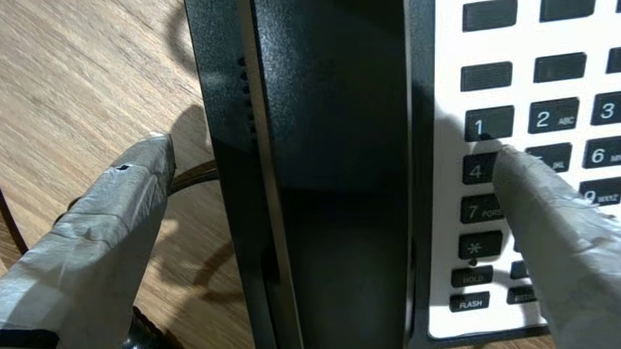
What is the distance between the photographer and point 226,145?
0.423 ft

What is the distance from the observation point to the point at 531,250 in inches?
4.85

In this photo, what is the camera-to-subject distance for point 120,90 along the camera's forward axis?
0.574 ft

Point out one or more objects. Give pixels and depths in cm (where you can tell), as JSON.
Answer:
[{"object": "handset", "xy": [326, 128]}, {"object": "keys", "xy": [545, 121], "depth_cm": 14.3}]

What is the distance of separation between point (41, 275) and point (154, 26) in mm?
108

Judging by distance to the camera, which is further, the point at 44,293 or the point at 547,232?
the point at 547,232

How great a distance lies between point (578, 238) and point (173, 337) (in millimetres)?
182

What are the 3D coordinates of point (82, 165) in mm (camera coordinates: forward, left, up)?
(185, 97, 4)

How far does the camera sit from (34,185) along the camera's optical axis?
184 millimetres

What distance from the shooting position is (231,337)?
0.710 ft

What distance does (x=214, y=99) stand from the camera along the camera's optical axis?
0.12 m

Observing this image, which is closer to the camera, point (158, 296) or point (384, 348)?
point (384, 348)

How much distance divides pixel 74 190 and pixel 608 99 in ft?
0.66

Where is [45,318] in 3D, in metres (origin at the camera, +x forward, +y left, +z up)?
(0.080, 0.049, -0.027)

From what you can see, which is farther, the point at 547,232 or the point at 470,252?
the point at 470,252

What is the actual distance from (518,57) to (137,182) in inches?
4.56

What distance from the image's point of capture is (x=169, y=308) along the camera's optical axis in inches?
8.25

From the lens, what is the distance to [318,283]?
11.2 centimetres
